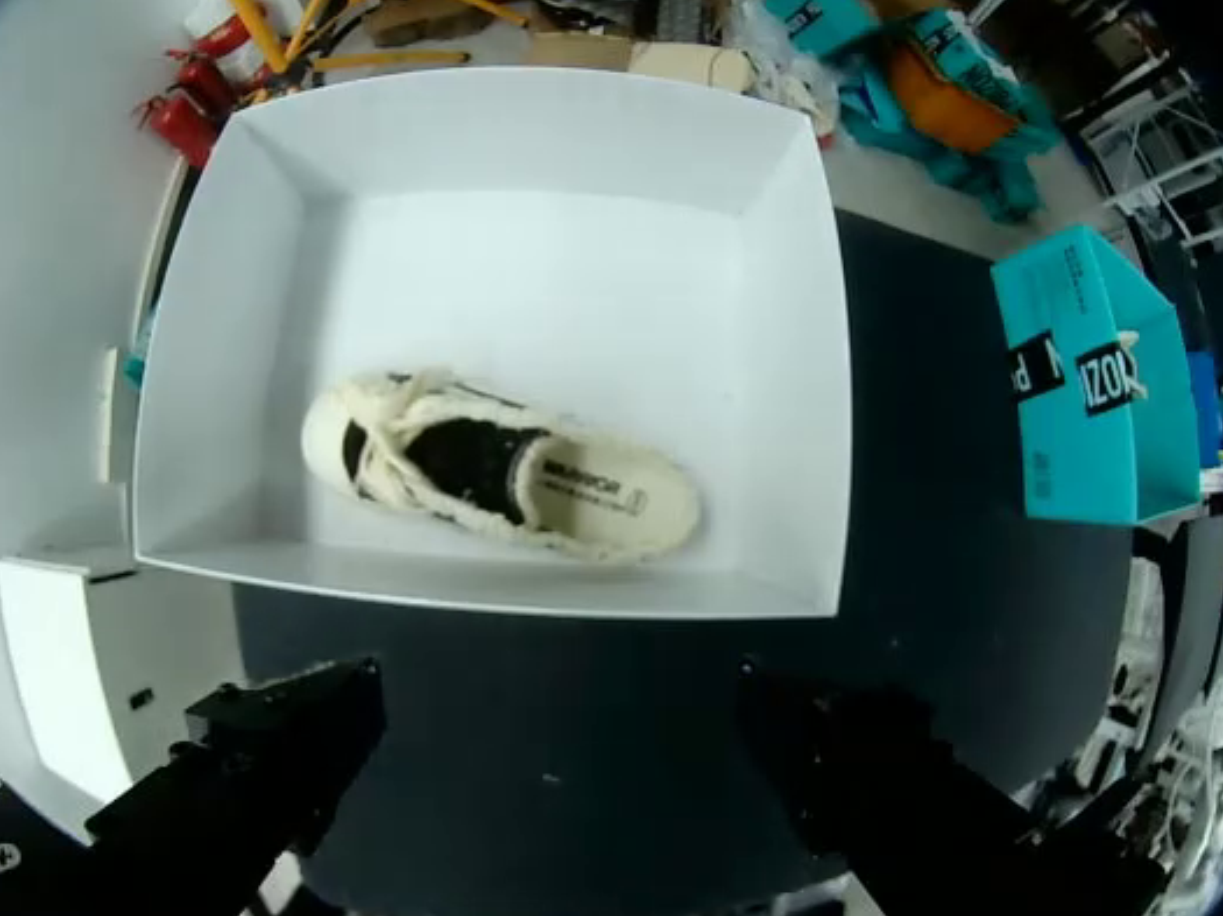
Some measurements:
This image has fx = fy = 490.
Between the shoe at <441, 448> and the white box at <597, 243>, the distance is 20.0 centimetres.
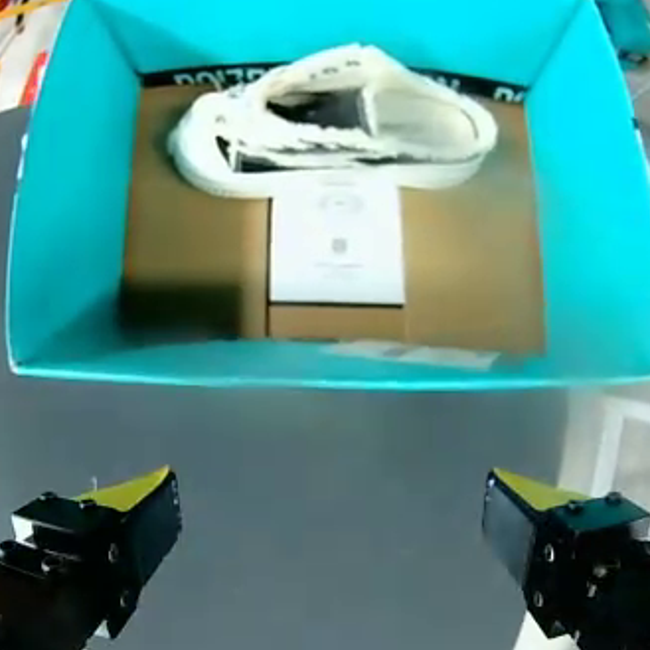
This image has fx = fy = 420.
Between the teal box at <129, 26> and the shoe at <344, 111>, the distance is 20.5 centimetres.
